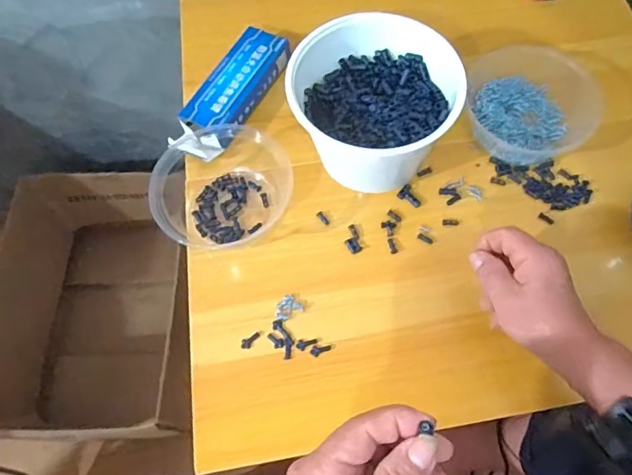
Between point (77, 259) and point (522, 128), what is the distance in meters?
0.86

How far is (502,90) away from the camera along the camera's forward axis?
55.7 cm

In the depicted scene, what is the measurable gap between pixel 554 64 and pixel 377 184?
0.24m

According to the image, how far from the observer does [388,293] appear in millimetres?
492

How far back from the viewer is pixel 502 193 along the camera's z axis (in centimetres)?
52.3

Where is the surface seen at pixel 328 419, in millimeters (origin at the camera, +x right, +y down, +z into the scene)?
(13, 166, 460)

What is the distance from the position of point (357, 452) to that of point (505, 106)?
43.5 centimetres

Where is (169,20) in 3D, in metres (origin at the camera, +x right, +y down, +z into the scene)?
(-0.203, -0.305, 0.717)

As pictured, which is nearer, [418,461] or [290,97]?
[418,461]

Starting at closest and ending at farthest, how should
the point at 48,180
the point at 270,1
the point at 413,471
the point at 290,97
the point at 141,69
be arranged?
the point at 413,471 → the point at 290,97 → the point at 270,1 → the point at 141,69 → the point at 48,180

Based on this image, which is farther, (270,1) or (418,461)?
(270,1)

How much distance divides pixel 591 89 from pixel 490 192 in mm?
152

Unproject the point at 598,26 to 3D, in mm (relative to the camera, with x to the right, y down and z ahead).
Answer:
(360, -267, 602)

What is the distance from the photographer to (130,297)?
107.1cm

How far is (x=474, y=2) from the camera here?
68.1 cm

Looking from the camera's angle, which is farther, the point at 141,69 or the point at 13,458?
the point at 13,458

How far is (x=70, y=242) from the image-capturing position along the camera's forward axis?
1004 millimetres

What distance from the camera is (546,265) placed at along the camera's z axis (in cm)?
37.5

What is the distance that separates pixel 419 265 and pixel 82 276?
30.80 inches

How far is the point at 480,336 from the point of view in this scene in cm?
45.8

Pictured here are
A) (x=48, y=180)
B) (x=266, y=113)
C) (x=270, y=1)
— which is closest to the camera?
(x=266, y=113)

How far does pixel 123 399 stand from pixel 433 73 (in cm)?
88.3

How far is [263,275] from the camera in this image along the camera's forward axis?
51.1 cm
